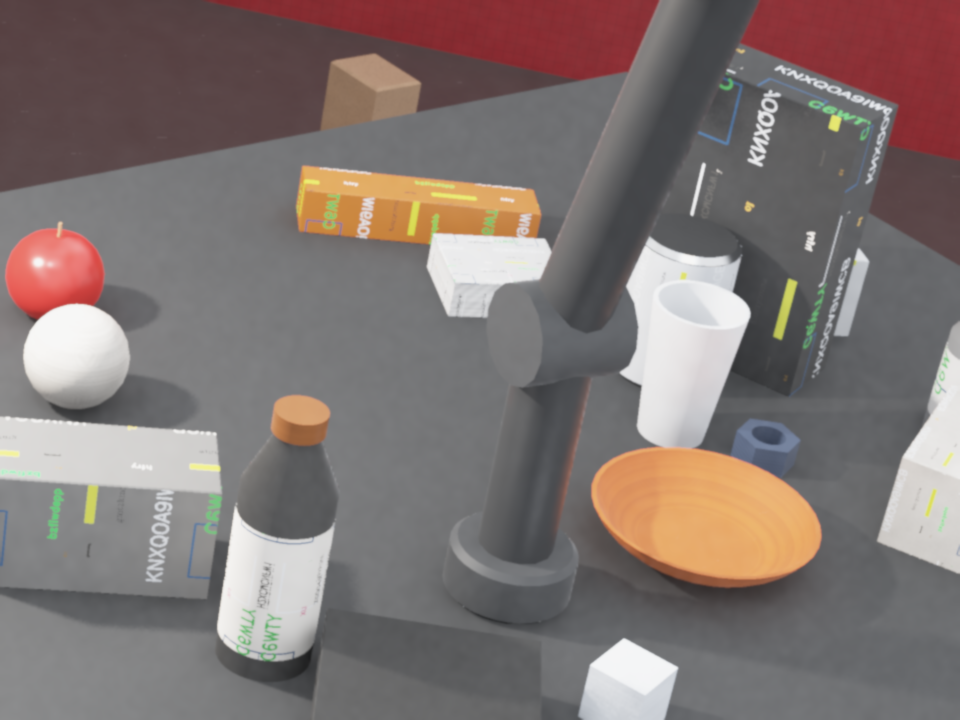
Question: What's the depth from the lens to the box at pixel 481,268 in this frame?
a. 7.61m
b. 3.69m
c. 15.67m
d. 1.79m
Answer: d. 1.79m

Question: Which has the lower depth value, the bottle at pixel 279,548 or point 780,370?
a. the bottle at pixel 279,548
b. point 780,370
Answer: a. the bottle at pixel 279,548

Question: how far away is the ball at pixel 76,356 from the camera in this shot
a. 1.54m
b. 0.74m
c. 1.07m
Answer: a. 1.54m

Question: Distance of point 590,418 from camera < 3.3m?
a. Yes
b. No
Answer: a. Yes

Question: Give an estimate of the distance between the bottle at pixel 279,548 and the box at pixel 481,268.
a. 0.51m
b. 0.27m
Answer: a. 0.51m

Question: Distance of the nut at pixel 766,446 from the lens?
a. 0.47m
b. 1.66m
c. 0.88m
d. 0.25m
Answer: b. 1.66m

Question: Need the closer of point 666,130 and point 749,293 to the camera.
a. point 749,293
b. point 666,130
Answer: b. point 666,130

